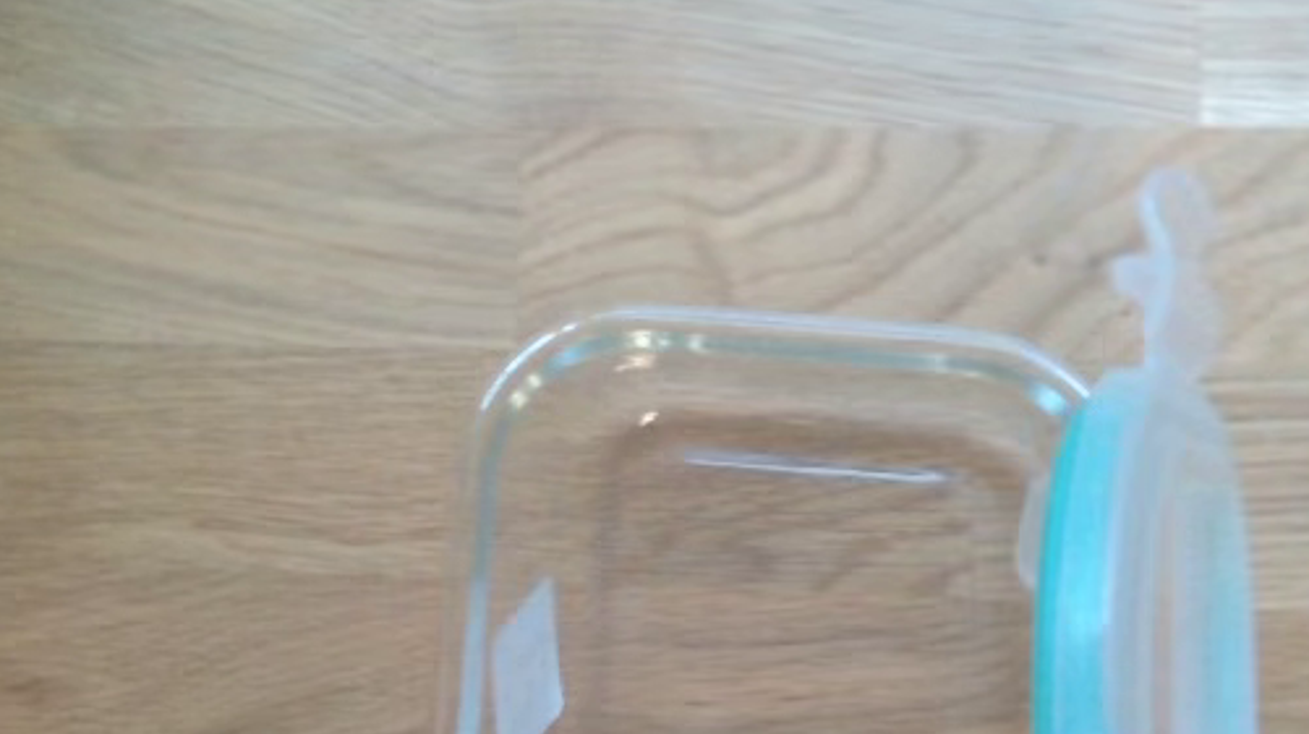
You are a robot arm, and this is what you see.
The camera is 342 mm above the counter.
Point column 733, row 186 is 0 mm above the counter.
